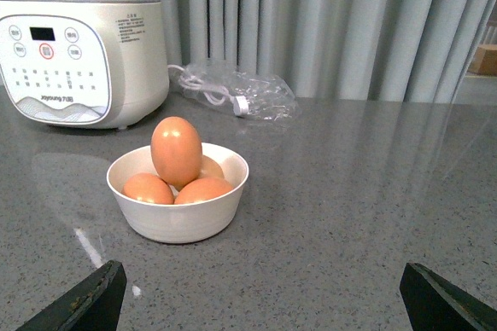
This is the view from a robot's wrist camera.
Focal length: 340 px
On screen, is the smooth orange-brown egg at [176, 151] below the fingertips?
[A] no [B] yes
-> [A] no
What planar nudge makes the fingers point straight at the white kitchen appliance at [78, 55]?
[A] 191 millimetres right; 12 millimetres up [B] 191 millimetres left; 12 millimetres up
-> [B] 191 millimetres left; 12 millimetres up
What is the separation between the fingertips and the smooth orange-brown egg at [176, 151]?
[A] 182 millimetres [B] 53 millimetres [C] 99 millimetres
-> [A] 182 millimetres
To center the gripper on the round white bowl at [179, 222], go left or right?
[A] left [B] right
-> [A] left
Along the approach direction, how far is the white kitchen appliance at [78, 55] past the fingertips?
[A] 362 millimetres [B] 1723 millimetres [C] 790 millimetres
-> [A] 362 millimetres
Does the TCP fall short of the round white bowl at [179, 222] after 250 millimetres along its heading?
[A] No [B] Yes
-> [A] No
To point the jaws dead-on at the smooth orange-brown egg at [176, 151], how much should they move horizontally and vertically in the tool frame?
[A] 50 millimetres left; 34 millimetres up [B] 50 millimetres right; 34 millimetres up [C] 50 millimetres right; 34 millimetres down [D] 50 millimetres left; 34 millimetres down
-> [D] 50 millimetres left; 34 millimetres down
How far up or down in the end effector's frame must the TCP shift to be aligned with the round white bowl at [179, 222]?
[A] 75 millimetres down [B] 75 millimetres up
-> [A] 75 millimetres down
